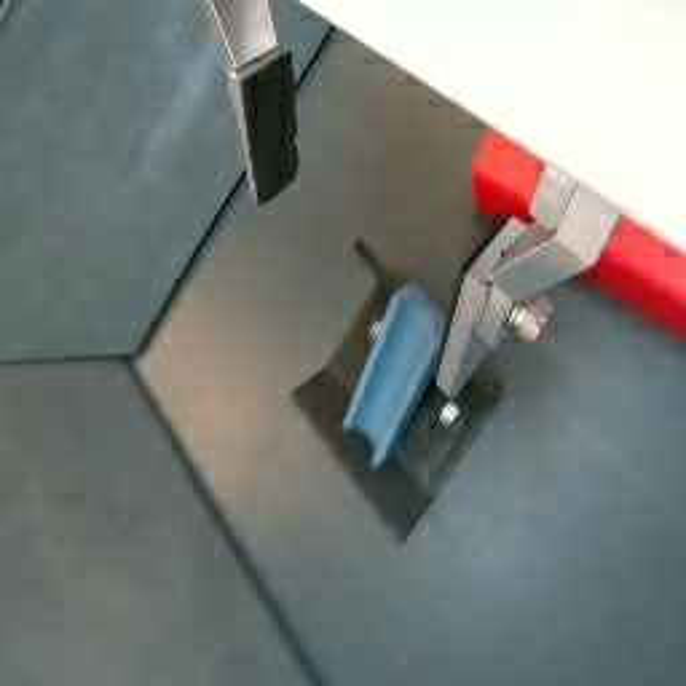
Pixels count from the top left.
- If I'm looking through this camera, how far away is pixel 531,162 in centimetres?
- 28 cm
- Camera-to-pixel 95,381 range in centimetres?
- 42 cm
- pixel 448,105 further from lens than pixel 87,301
True or false?
- false
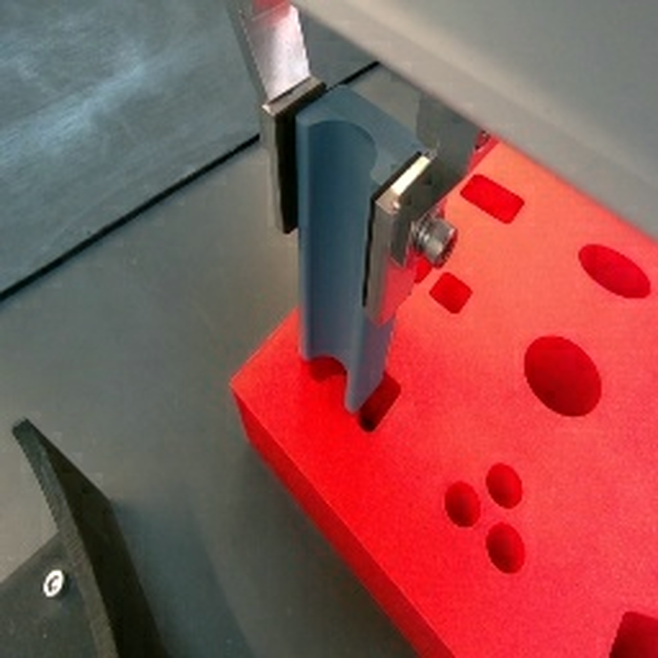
- If I'm looking through this camera, how far away is pixel 289,361 in centimetres?
- 21 cm
- Camera-to-pixel 381,448 range in centimetres?
- 18 cm
- pixel 402,163 further from lens than pixel 253,535
True or false?
- false
